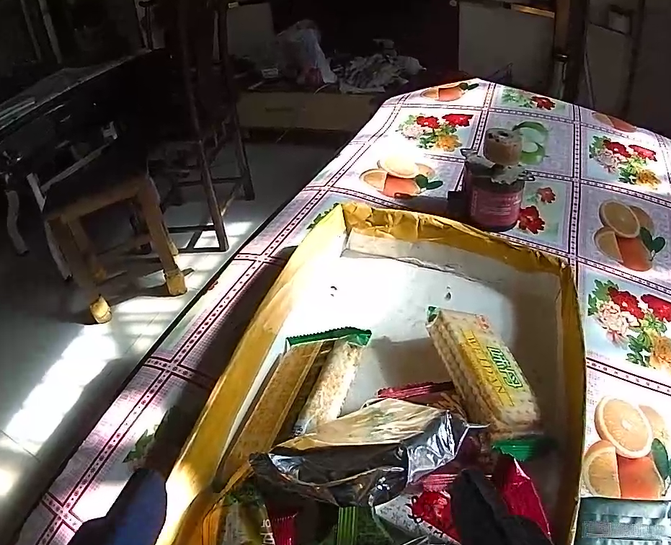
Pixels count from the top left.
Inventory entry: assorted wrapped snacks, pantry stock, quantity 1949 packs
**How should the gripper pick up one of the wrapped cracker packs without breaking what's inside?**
Grip it lightly by its sides and lift slowly, since the crackers can crumble.

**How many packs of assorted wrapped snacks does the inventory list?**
The inventory lists 1949 packs of assorted wrapped snacks.

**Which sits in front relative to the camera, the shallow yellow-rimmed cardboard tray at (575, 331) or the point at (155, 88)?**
the shallow yellow-rimmed cardboard tray at (575, 331)

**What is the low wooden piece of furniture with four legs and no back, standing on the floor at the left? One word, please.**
Stool

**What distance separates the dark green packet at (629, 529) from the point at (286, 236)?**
about 0.34 m

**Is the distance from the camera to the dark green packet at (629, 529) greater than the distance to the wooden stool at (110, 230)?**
no

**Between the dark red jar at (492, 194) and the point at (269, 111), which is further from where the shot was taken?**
the point at (269, 111)

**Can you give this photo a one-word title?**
Snacks

